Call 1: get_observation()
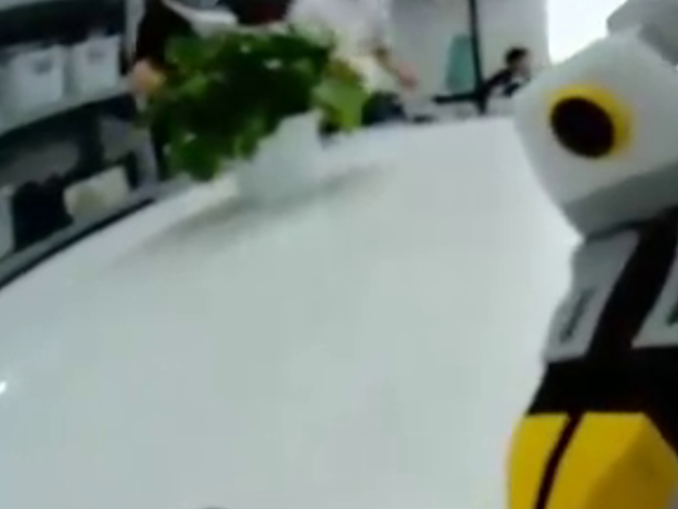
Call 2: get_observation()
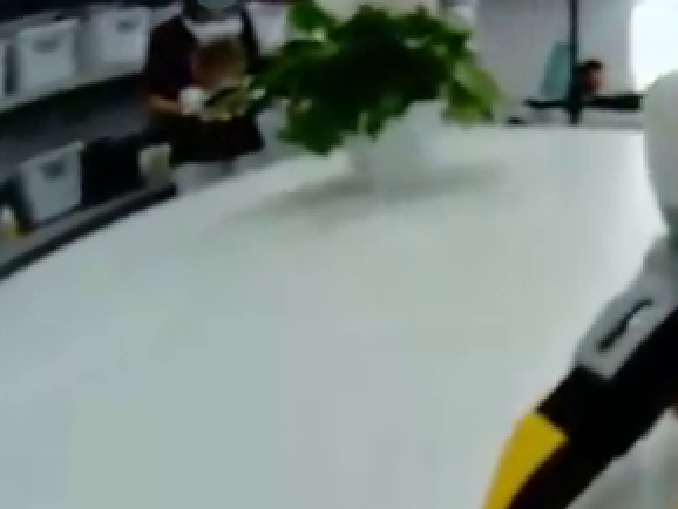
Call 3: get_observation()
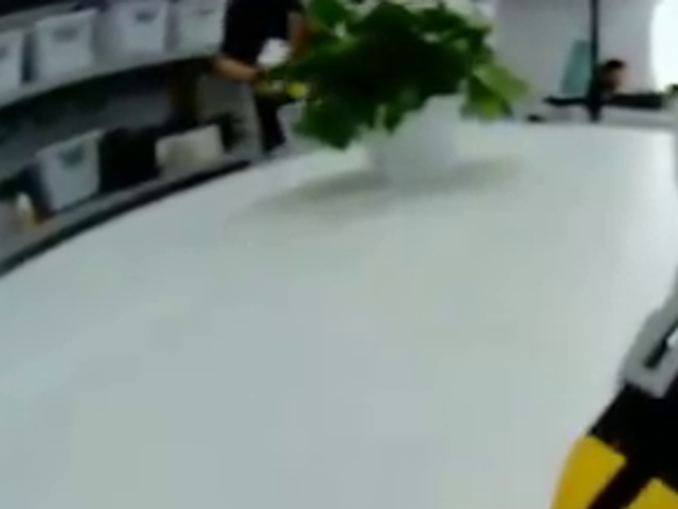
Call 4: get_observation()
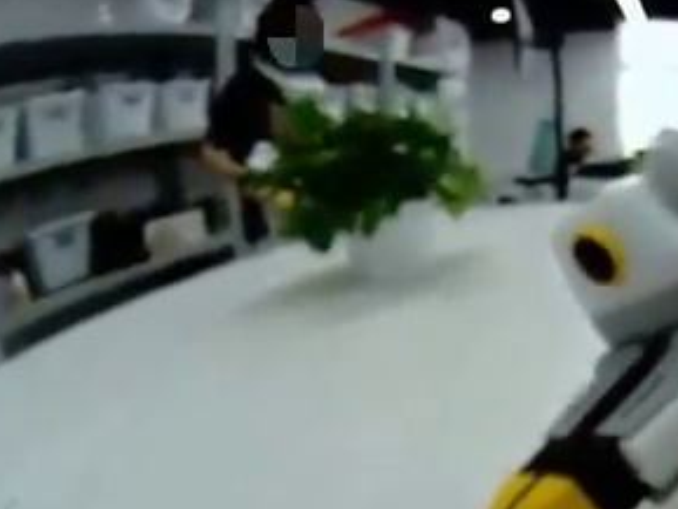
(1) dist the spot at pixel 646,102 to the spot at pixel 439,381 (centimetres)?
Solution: 463.8
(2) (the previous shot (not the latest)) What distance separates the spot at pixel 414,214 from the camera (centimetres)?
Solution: 54.5
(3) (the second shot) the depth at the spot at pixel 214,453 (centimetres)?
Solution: 21.7
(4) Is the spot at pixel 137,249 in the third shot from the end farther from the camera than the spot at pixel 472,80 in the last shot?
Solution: No
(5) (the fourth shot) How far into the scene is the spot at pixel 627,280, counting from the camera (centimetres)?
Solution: 17.0
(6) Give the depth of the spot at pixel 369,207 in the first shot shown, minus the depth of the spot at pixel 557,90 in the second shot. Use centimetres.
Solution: -110.5
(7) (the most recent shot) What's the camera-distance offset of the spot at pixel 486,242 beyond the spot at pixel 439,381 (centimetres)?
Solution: 61.0
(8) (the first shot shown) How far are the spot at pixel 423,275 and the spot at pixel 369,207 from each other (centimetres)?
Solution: 25.7
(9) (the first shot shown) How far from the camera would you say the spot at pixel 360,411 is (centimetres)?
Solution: 22.6
